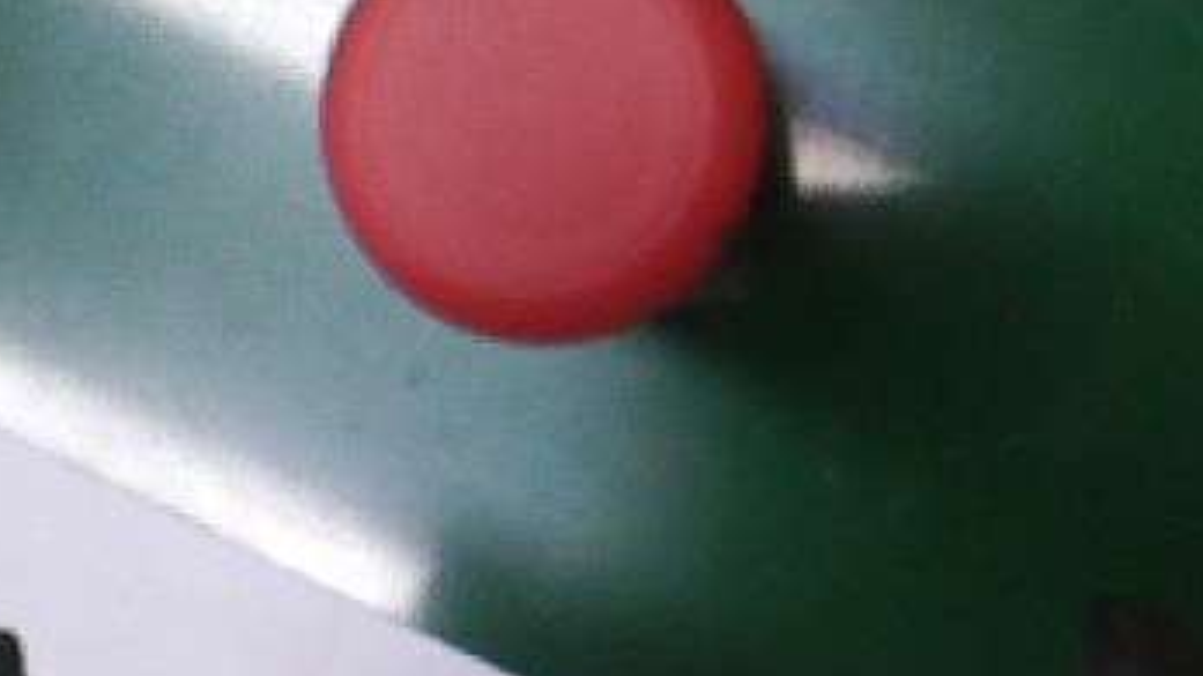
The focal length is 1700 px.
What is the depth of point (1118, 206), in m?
0.208
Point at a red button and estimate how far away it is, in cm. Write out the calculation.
Pixel: (542, 95)
Endpoints: (334, 54), (757, 175)
Span in the image = √((757 - 334)² + (175 - 54)²) = 440 px
Real span ≈ 3.1 cm
Depth = focal length × real span / span in the image = 1700 × 3.1 / 440 = 12.0 cm
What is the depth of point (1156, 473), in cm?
20.8
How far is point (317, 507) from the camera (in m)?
0.224
